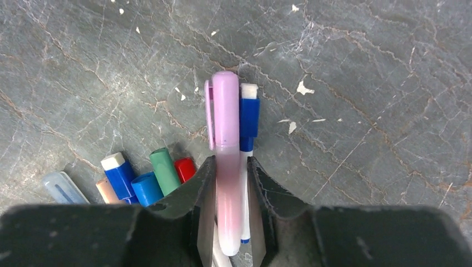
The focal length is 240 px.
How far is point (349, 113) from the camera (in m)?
0.151
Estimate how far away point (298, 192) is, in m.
0.168
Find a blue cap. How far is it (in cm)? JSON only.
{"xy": [250, 105], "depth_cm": 13.8}
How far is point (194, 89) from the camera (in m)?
0.151
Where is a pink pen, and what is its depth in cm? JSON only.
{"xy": [221, 93], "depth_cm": 13.0}
